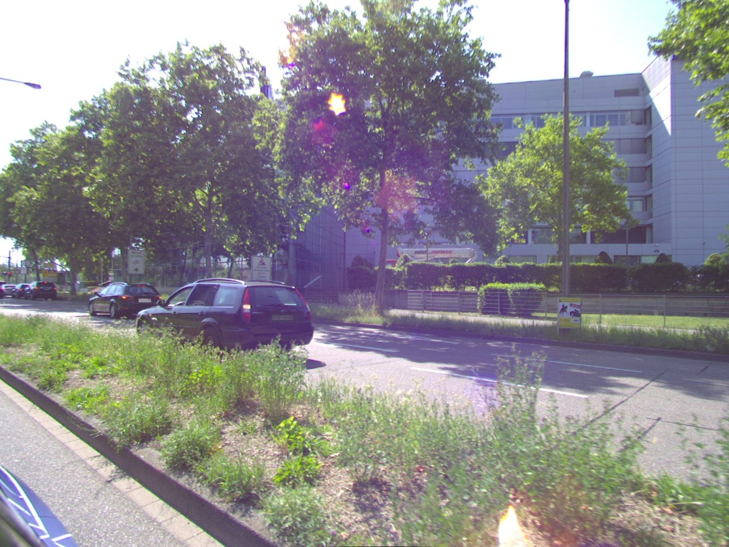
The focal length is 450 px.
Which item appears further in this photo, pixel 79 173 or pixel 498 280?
pixel 79 173

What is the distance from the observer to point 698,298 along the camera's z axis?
26.1m

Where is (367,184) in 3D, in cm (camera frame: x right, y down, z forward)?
(20, -435, 2303)

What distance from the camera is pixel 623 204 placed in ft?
109

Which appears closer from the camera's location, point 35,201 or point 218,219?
point 218,219

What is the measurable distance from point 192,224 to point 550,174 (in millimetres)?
27985

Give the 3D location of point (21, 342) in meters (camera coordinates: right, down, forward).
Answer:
(-6.78, 1.32, 9.33)

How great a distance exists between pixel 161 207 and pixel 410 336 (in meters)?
22.8

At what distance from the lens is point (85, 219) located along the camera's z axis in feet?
118

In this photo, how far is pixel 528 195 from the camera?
3660 cm

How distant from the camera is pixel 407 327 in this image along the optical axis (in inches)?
629

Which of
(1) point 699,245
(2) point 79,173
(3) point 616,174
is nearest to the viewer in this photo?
(3) point 616,174

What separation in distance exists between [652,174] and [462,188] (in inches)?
1963

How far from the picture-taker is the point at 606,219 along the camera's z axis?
118 feet

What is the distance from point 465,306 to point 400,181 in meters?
10.1

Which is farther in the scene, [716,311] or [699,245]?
[699,245]

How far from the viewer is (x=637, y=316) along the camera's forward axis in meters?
25.5

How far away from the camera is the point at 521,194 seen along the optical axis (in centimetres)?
3667

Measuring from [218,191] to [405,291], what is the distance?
13.3 meters

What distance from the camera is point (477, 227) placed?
17.0m

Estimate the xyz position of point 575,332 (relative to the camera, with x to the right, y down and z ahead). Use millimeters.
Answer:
(6120, 1665, 12888)

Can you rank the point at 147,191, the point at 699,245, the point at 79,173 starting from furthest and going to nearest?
the point at 699,245 > the point at 79,173 > the point at 147,191

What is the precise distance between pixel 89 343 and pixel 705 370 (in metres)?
11.0
